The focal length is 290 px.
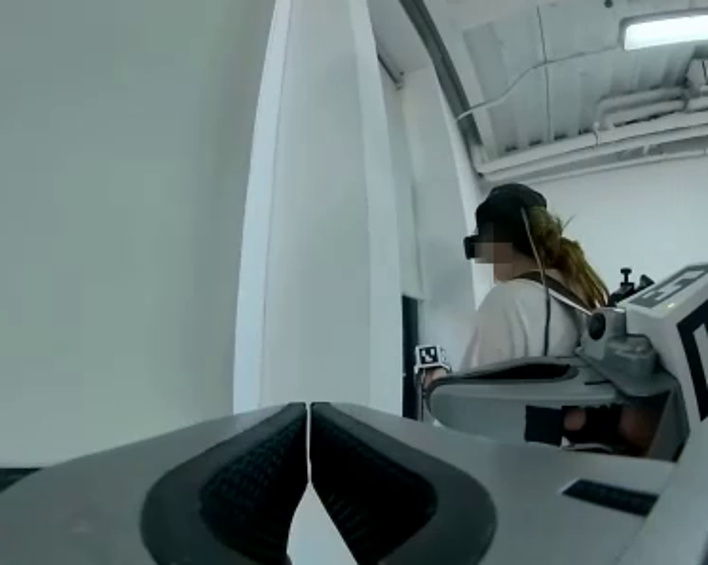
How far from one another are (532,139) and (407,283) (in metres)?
2.408

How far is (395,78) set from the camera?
1217 mm

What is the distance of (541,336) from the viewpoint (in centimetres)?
48.0

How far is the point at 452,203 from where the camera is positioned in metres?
1.087

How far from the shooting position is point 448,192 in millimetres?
1096

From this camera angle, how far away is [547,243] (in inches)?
22.70

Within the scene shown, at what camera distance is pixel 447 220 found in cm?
108.8

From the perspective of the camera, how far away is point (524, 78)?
1666 millimetres

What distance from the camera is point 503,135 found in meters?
2.333

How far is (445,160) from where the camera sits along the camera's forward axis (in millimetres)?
1117

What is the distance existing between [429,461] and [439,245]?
107.8 centimetres

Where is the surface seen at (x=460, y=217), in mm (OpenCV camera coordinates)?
(410, -245, 1072)

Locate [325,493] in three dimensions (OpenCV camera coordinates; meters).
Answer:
(-0.008, 0.079, 0.094)

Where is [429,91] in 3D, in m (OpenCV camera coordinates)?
(0.383, -0.877, 1.181)

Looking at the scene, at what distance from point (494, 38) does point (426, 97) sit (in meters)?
0.854
